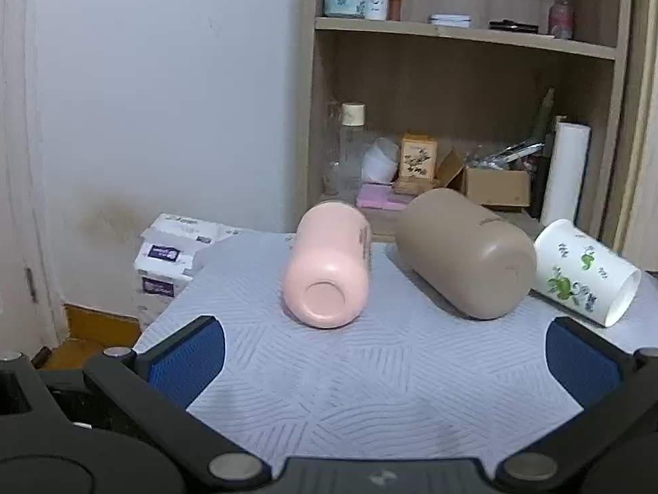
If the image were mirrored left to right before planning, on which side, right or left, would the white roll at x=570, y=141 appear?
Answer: Left
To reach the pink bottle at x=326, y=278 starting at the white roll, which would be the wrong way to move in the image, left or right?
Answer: Right
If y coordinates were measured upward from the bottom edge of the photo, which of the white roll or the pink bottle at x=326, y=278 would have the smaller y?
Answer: The pink bottle
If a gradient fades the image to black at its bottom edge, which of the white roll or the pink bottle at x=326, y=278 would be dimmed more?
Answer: The pink bottle
